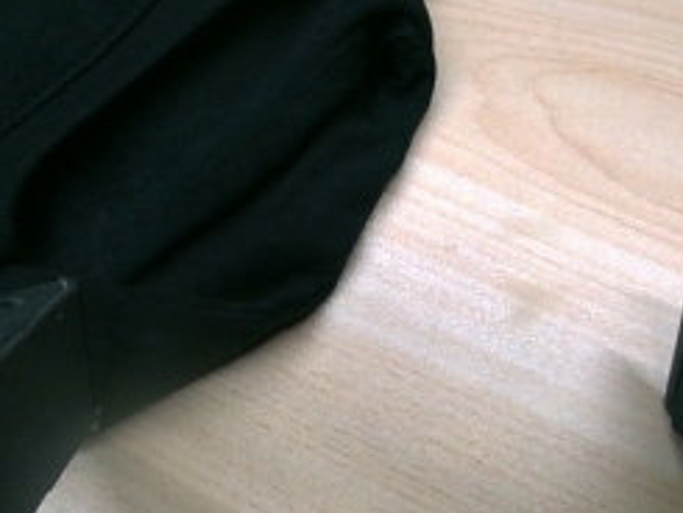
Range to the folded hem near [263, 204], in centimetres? It's 10.3 cm away.
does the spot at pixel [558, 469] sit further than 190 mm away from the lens no
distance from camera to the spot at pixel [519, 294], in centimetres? The spot at pixel [519, 294] sits about 11.0 cm away.
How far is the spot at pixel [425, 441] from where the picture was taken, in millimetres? 99 mm.
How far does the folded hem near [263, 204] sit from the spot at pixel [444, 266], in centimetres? About 3.6 cm.
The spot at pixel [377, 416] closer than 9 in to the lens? yes
